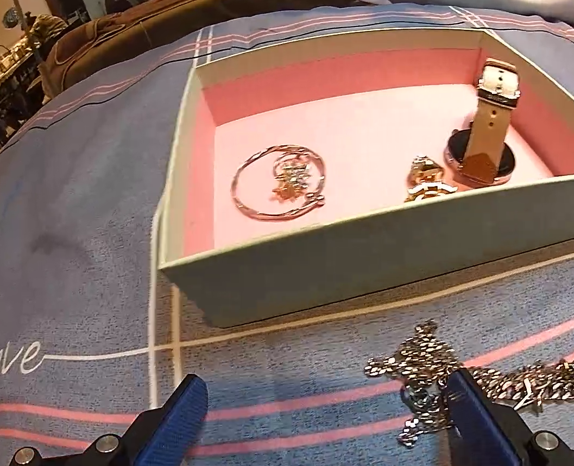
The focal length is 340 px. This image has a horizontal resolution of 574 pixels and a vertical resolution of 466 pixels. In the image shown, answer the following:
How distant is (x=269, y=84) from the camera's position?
20.1 centimetres

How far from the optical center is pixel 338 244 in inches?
3.84

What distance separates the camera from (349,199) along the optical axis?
158mm

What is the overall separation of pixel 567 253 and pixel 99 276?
0.241 metres

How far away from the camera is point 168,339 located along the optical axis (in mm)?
133

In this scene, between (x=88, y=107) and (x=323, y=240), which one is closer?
(x=323, y=240)

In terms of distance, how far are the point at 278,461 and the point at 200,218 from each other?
104mm

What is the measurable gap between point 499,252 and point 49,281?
0.246 m

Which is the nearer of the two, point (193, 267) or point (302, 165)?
point (193, 267)

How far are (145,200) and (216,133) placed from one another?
0.214ft

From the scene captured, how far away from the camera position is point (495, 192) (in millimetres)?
88

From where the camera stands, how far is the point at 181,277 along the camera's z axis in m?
0.098

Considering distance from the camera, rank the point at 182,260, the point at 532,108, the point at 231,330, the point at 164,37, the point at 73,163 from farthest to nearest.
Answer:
1. the point at 164,37
2. the point at 73,163
3. the point at 532,108
4. the point at 231,330
5. the point at 182,260

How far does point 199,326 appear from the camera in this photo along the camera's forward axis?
0.134m

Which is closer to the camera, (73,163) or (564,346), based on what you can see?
(564,346)

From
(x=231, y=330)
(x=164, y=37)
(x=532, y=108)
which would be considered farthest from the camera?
(x=164, y=37)

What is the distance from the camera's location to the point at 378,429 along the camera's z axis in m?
0.097

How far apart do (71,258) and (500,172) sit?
0.250 metres

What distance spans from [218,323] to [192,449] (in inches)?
2.04

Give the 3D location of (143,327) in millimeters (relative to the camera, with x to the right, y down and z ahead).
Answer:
(-68, 41, 139)

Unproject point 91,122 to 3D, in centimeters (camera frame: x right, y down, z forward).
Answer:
(-19.5, -11.6, 27.8)

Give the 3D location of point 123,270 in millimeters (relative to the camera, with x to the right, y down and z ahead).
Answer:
(-87, 17, 161)

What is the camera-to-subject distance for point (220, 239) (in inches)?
6.23
